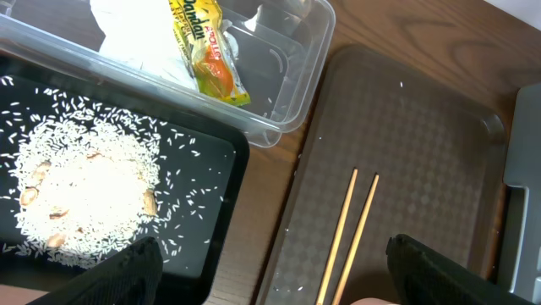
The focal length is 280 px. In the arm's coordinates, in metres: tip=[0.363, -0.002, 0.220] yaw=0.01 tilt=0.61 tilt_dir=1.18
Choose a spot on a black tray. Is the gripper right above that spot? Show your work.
Black tray: pixel (216, 169)
Spot straight below the gripper: (220, 201)
Error right in the image ≈ -0.005 m
Error up in the image ≈ 0.036 m
Image right, in the arm's axes = (cos(yaw), sin(yaw)) = (cos(0.01), sin(0.01)) = (1.000, 0.010)
Image up, in the arm's axes = (-sin(yaw), cos(yaw)) = (-0.010, 1.000)
Move = error right × image right + error up × image up = -0.005 × (1.000, 0.010) + 0.036 × (-0.010, 1.000) = (-0.005, 0.036) m
Goal = tip + move = (0.363, -0.002) + (-0.005, 0.036) = (0.358, 0.034) m
Length of the move = √((-0.005)² + 0.036²) = 0.036 m
Lined up (within 0.02 m)? 0.036 ≥ 0.02, so no
